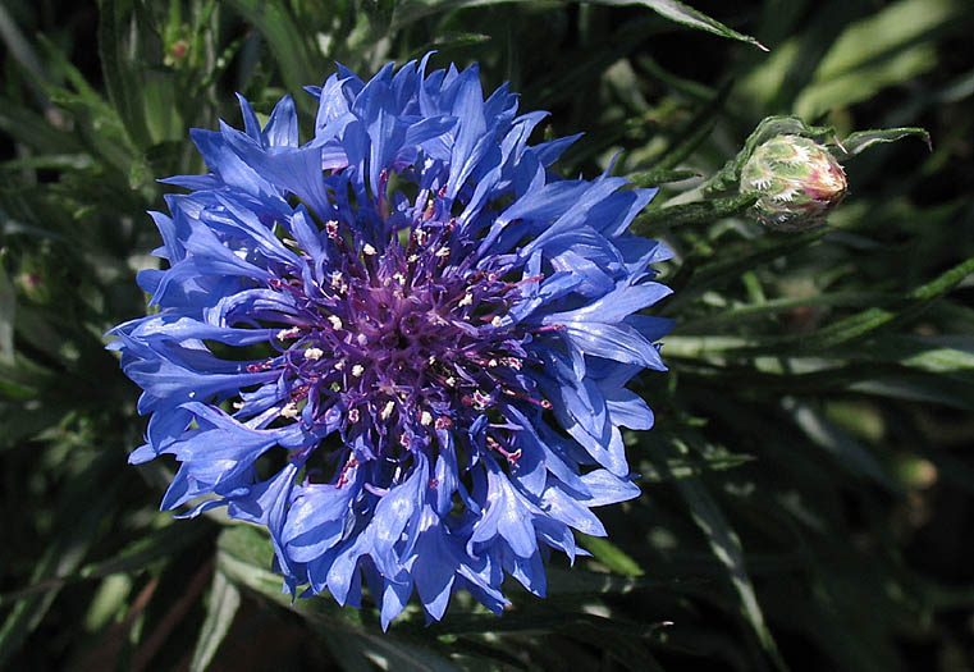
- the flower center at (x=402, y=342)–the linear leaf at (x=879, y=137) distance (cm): 4.3
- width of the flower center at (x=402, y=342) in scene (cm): 1.9
